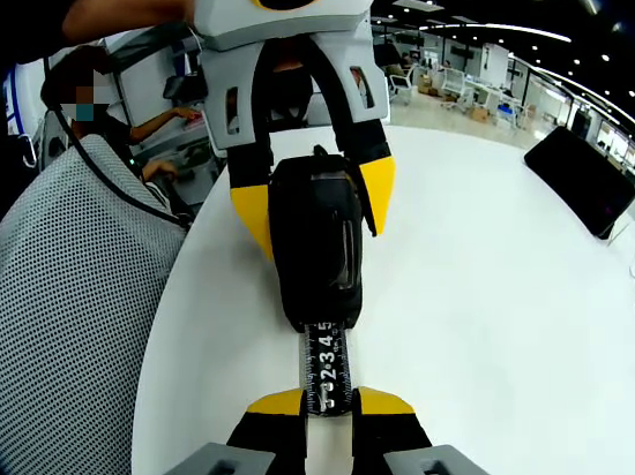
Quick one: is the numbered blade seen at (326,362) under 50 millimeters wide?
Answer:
Yes.
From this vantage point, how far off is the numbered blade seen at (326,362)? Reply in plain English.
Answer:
The camera sees the numbered blade seen at (326,362) at a depth of 126 millimeters.
